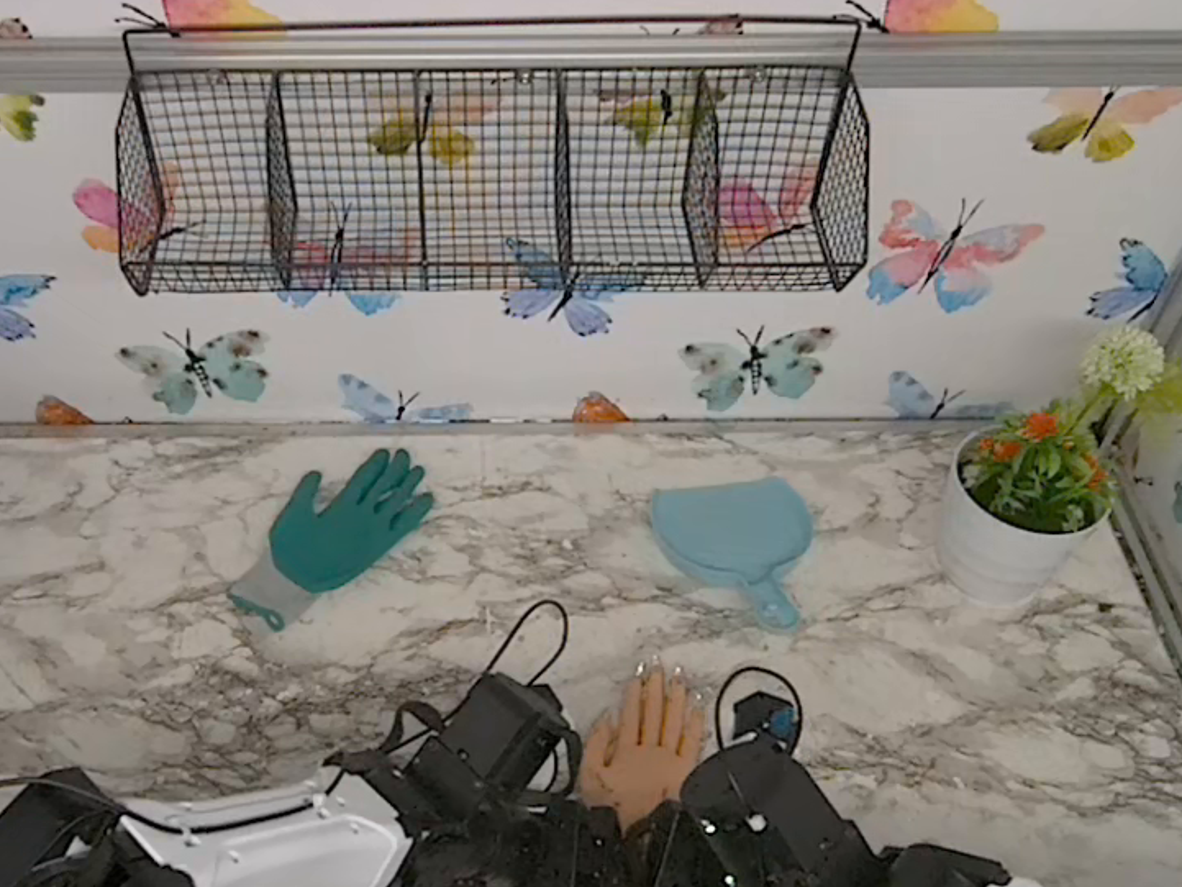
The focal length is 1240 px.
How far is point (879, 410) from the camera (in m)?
1.27
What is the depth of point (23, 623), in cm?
109.0
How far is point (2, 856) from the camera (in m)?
0.50
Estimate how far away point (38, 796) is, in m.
0.51
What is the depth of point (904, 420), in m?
1.27
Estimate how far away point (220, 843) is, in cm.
54.2
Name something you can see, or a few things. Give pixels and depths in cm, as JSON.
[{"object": "white plant pot", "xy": [1028, 517], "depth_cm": 103.1}, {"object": "green grey work glove", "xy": [315, 548], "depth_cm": 113.5}, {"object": "artificial green flowering plant", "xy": [1020, 466], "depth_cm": 97.1}]
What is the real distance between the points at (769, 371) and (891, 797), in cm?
45.0
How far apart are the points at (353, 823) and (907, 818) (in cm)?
53.7
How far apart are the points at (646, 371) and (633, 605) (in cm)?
26.0
